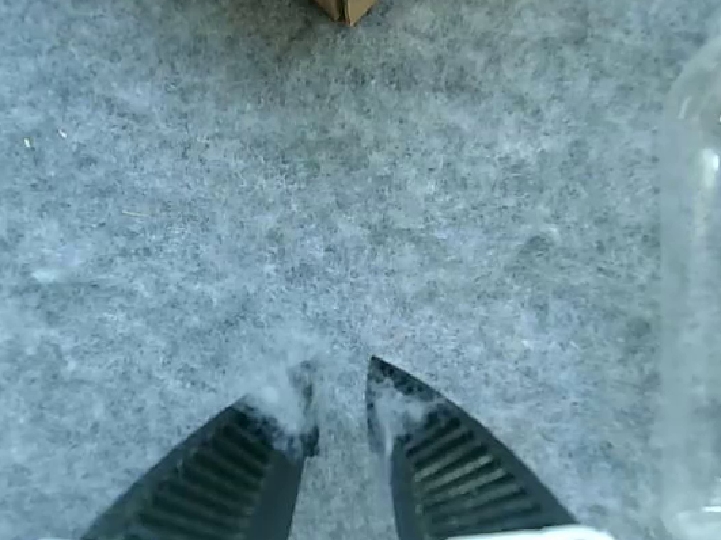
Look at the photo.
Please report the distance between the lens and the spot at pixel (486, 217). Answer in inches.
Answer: 5.3 in
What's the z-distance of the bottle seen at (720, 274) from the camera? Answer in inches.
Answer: 5.2 in
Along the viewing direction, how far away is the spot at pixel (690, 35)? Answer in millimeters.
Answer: 137 mm
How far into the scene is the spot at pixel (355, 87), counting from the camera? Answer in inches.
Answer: 5.4 in
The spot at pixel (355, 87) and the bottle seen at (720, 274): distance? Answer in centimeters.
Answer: 8.7 cm
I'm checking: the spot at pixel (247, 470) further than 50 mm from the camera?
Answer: yes
